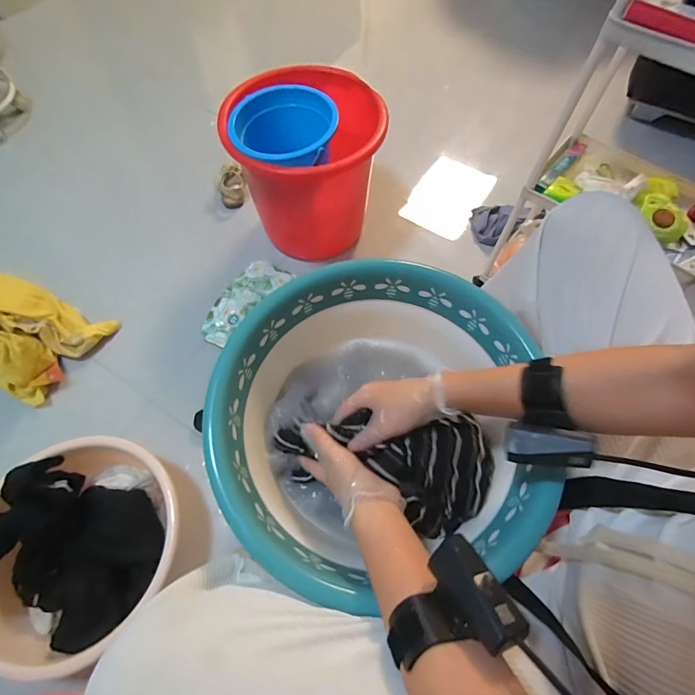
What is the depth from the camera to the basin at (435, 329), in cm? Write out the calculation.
Opposite edges: (206, 472), (564, 472)
Real size across the view ≈ 42.9 cm
Apparent size = 564 - 206 = 358 px
Focal length ≈ 400 px
Depth = focal length · real size / apparent size = 400 · 42.9 / 358 = 47.9 cm
